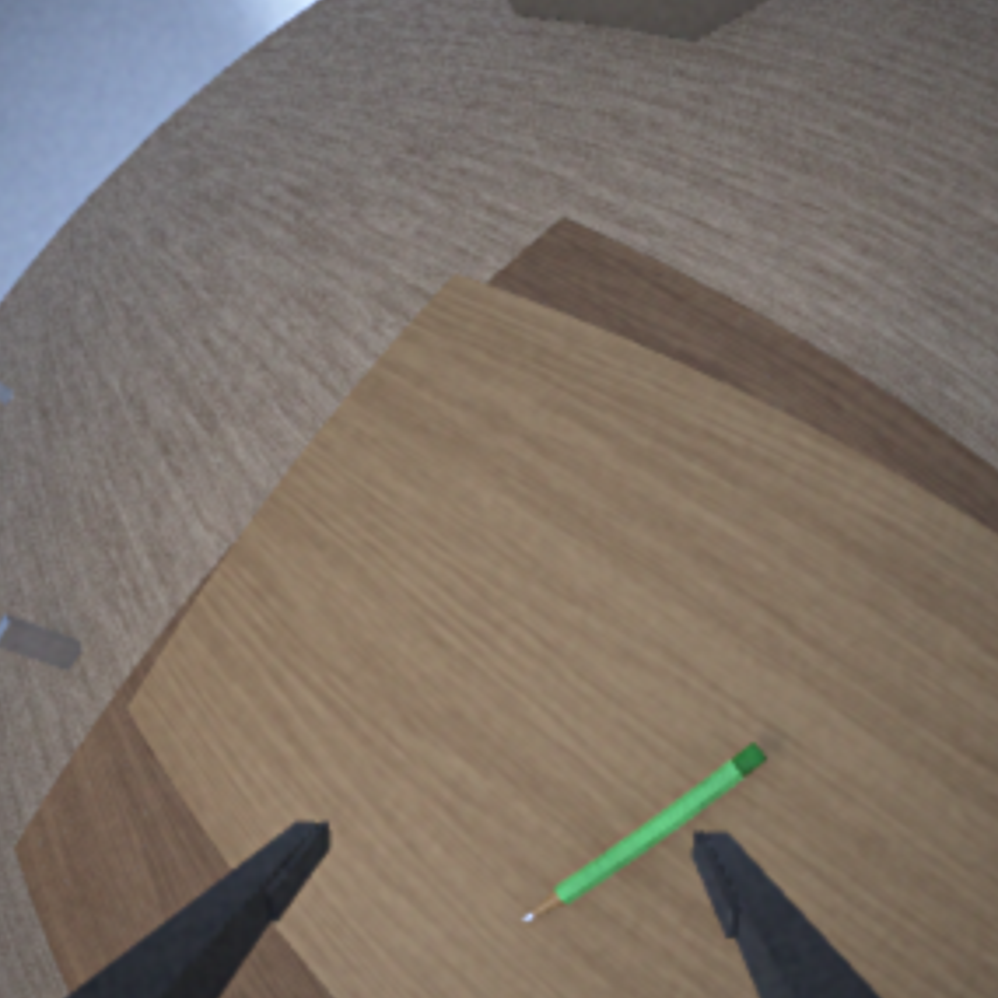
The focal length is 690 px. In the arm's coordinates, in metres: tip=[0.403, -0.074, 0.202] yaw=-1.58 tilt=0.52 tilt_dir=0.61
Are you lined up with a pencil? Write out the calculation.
Pencil: at (653, 828)
Where the gripper would land: (623, 837)
Error right in the picture ≈ 0.014 m
Error up in the picture ≈ 0.004 m
Picture right, in the arm's axes = (cos(yaw), sin(yaw)) = (cos(-1.58), sin(-1.58)) = (-0.009, -1.000)
Picture up, in the arm's axes = (-sin(yaw), cos(yaw)) = (1.000, -0.009)
Move = error right × picture right + error up × picture up = 0.014 × (-0.009, -1.000) + 0.004 × (1.000, -0.009) = (0.004, -0.014) m
New position = tip + move = (0.403, -0.074) + (0.004, -0.014) = (0.407, -0.088) m
Length of the move = √(0.004² + (-0.014)²) = 0.015 m
Lined up (within 0.02 m)? 0.015 < 0.02, so yes
